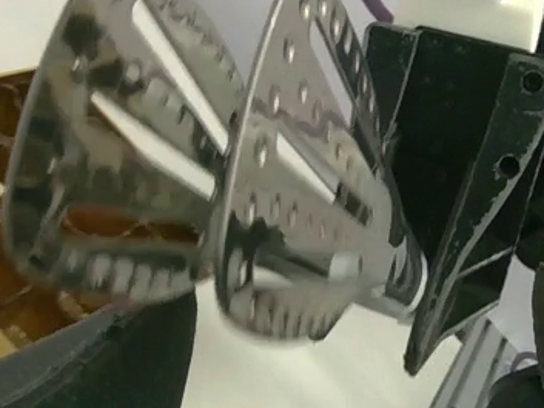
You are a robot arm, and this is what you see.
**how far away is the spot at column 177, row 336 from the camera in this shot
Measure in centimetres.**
about 13.6 cm

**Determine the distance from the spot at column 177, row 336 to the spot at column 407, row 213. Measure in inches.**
about 6.2 in

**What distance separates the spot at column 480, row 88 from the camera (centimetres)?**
about 25.3 cm

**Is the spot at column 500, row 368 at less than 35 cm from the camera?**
nope

